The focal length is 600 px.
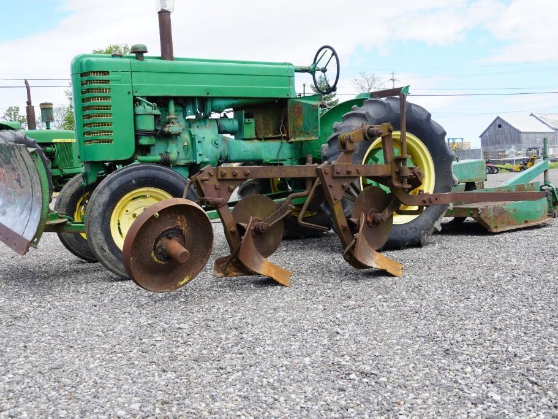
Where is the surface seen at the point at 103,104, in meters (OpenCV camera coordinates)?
(-1.56, -0.93, 5.34)

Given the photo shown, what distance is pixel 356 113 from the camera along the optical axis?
573 cm

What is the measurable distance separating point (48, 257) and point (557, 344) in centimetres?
507

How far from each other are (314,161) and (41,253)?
320 cm

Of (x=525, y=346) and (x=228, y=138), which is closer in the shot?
(x=525, y=346)

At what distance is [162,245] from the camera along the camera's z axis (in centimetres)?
377

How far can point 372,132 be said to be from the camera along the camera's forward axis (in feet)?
15.7

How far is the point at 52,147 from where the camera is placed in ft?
36.0

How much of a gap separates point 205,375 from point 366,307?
1.31 m

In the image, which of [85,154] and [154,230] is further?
[85,154]

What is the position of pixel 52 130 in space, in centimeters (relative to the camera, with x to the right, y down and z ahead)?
(-424, -147, 1124)

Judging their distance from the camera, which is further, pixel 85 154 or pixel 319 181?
pixel 85 154

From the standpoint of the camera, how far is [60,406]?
2.50 metres

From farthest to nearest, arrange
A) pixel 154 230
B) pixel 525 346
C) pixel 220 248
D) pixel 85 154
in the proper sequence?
pixel 220 248
pixel 85 154
pixel 154 230
pixel 525 346

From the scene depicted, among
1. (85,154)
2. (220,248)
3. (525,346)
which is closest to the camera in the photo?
(525,346)

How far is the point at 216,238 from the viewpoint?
7274 millimetres

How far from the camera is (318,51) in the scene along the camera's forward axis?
21.5ft

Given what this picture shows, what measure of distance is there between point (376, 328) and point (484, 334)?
558mm

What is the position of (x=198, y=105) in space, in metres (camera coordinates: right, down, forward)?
(-0.79, -1.03, 5.93)

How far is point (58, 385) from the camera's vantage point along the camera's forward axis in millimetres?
2711

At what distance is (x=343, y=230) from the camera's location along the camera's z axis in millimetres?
4657

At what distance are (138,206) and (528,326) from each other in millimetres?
3077

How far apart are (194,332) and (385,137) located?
242 centimetres
